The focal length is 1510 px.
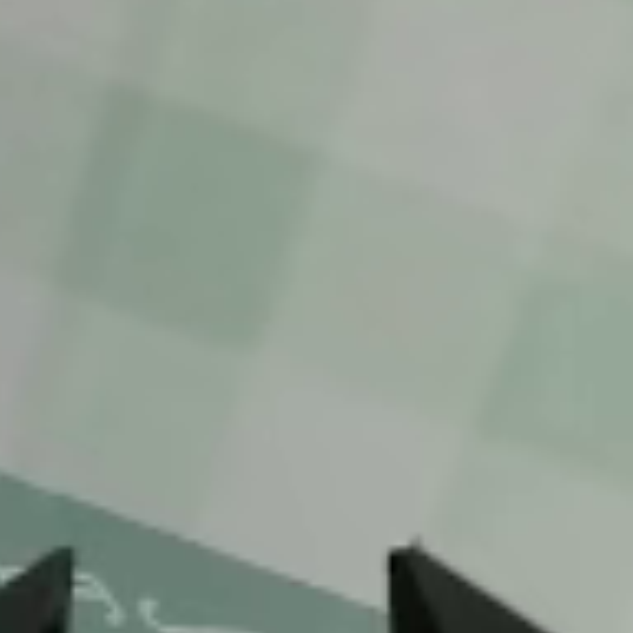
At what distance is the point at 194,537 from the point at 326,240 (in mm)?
67

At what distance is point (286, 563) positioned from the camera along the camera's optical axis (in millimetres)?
295

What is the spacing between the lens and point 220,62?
261 mm

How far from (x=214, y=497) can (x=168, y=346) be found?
0.032 m

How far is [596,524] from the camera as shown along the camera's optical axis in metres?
0.285

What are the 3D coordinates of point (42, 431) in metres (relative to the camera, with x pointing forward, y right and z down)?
(0.290, -0.053, 0.022)

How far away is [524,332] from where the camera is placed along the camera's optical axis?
273mm

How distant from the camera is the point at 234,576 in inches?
11.67

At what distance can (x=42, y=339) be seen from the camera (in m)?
0.283

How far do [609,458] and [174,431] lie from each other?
0.081 metres

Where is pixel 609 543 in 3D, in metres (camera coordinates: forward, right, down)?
(0.286, 0.054, 0.042)

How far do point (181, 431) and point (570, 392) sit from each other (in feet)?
0.239

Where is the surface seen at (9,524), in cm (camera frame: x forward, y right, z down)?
(29.7, -6.1, 4.1)

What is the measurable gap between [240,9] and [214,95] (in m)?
0.016

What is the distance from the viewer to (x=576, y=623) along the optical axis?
292 millimetres

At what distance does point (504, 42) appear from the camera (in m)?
0.255

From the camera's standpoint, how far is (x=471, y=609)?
17.4 cm
